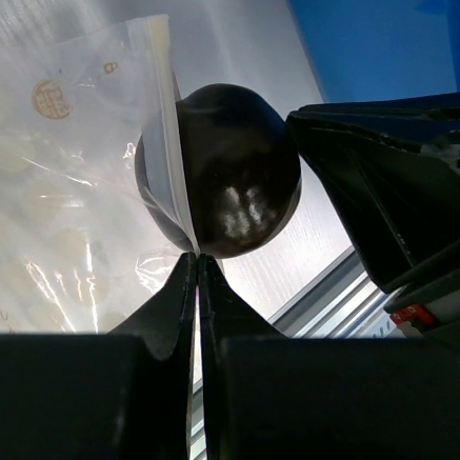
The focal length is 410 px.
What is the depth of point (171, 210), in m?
0.141
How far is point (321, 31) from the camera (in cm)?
22.3
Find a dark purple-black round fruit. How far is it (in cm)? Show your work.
Position in the image: (238, 148)
Endpoints: (230, 85), (253, 249)
Span in pixels = √((253 − 230)² + (249 − 85)²) = 166 px
True span ≈ 6.1 cm
Distance = focal length × true span / span in pixels = 410 × 6.1 / 166 = 15.1 cm
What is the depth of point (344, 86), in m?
0.241
